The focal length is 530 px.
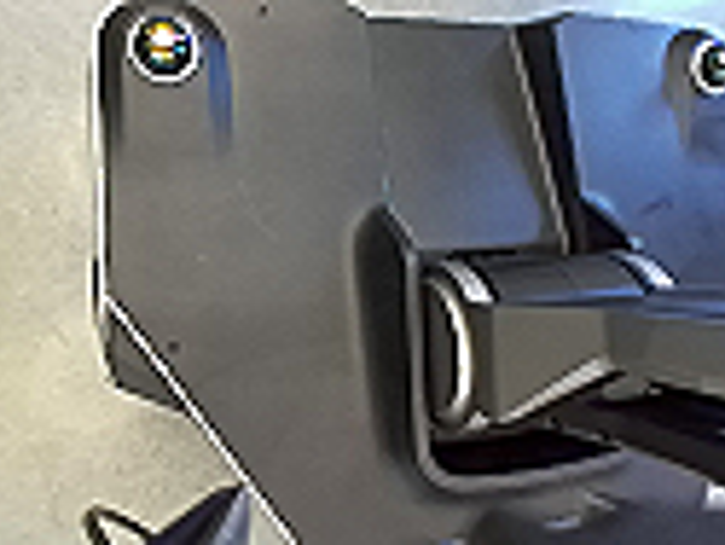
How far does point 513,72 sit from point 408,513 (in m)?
0.434

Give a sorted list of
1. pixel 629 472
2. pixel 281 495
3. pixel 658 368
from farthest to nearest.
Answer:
1. pixel 629 472
2. pixel 281 495
3. pixel 658 368

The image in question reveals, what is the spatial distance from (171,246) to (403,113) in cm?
25.2

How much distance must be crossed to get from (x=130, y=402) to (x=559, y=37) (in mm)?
646

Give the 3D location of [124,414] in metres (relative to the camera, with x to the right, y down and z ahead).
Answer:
(-0.309, 0.185, 0.662)

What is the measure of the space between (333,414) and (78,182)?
0.472 metres

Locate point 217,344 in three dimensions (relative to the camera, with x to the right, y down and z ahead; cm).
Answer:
(-10.9, 5.4, 38.7)

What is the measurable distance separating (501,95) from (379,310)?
0.911 feet

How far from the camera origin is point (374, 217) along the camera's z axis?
1.402 feet

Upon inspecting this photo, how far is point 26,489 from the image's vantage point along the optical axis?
0.629 metres

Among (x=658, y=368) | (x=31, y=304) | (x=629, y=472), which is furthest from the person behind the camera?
(x=31, y=304)

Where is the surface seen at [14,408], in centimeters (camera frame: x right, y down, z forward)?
(-43.3, 17.0, 62.5)

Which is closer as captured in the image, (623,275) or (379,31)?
(623,275)

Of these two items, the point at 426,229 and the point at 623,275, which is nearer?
the point at 623,275

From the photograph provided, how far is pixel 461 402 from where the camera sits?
36.8cm

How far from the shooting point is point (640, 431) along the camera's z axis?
0.953ft

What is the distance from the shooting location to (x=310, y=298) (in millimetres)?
406

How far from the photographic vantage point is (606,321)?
11.19 inches

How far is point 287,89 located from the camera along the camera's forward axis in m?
0.431

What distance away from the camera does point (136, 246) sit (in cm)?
38.4

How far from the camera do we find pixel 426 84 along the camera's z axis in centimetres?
51.8

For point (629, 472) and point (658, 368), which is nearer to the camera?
point (658, 368)

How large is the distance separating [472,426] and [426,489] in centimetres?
6.7
